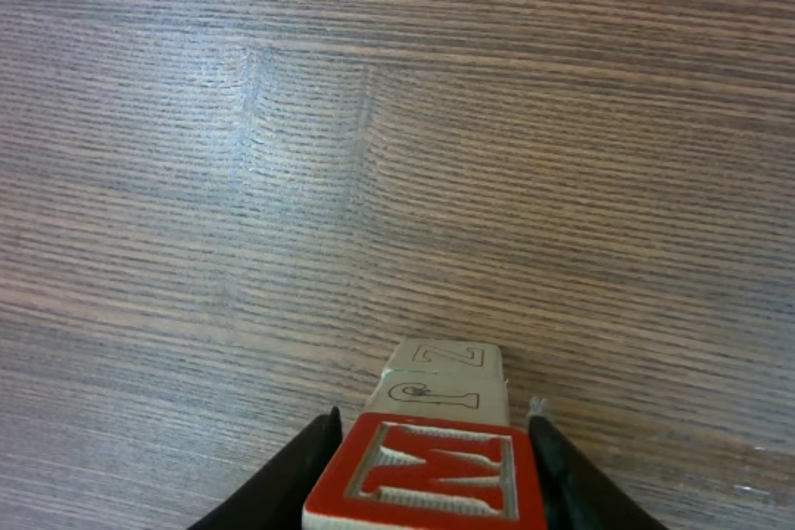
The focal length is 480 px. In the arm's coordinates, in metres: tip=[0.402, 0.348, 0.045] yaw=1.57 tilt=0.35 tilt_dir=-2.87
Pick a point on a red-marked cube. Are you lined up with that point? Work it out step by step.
Red-marked cube: pixel (429, 473)
Where the gripper would land: (450, 359)
Offset right in the picture: about 0.002 m
Offset up in the picture: about 0.008 m (measured in the arm's xy plane; from this camera angle, the point appears below the landing spot)
Picture right, in the arm's axes = (cos(yaw), sin(yaw)) = (cos(1.57), sin(1.57)) = (0.001, 1.000)
Picture up, in the arm's axes = (-sin(yaw), cos(yaw)) = (-1.000, 0.001)
Move = offset right * picture right + offset up * picture up = 0.002 * (0.001, 1.000) + 0.008 * (-1.000, 0.001) = (-0.008, 0.002) m
New position = tip + move = (0.402, 0.348) + (-0.008, 0.002) = (0.394, 0.350) m
Length of the move = sqrt((-0.008)^2 + 0.002^2) = 0.008 m
Lined up (within 0.02 m)? 0.008 < 0.02, so yes
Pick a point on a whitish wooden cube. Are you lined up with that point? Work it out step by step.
Whitish wooden cube: pixel (455, 398)
Where the gripper would land: (450, 359)
Offset right in the picture: about 0.004 m
Offset up in the picture: about 0.006 m (measured in the arm's xy plane; from this camera angle, the point appears below the landing spot)
Picture right, in the arm's axes = (cos(yaw), sin(yaw)) = (cos(1.57), sin(1.57)) = (0.001, 1.000)
Picture up, in the arm's axes = (-sin(yaw), cos(yaw)) = (-1.000, 0.001)
Move = offset right * picture right + offset up * picture up = 0.004 * (0.001, 1.000) + 0.006 * (-1.000, 0.001) = (-0.006, 0.004) m
New position = tip + move = (0.402, 0.348) + (-0.006, 0.004) = (0.396, 0.352) m
Length of the move = sqrt((-0.006)^2 + 0.004^2) = 0.007 m
Lined up (within 0.02 m)? 0.007 < 0.02, so yes
